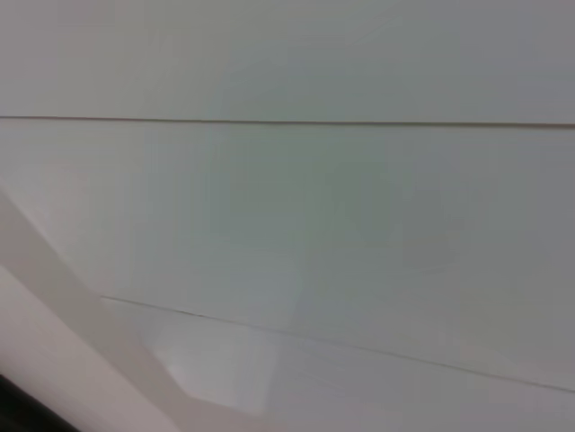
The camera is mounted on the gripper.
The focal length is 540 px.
### Along the viewing direction, how far away is the surface at (137,310)? Tell me briefly.
0.926 metres or so.

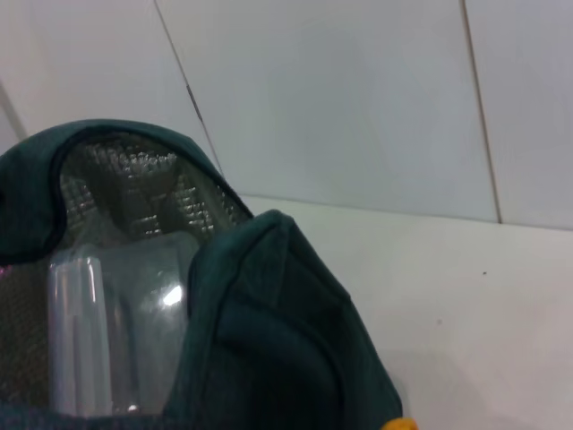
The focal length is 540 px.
### Along the viewing direction, how far away is the surface at (257,30)? Tell me briefly.
0.539 metres or so.

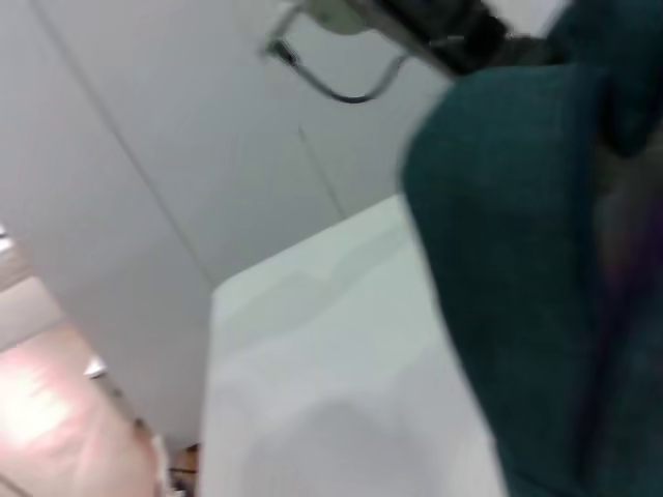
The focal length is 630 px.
### Along the viewing direction, how far away is the surface at (19,42)? Tell me briefly.
1.368 metres or so.

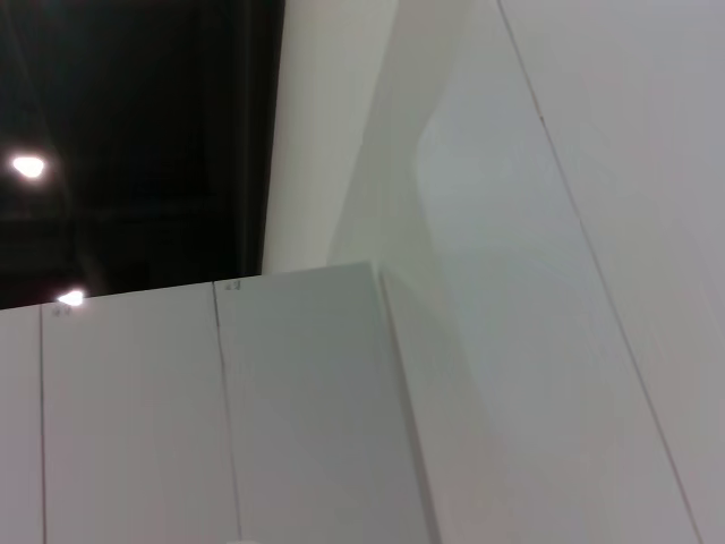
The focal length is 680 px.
### Along the viewing direction, how far away is the surface at (186,315)? Tell me briefly.
1.578 metres or so.

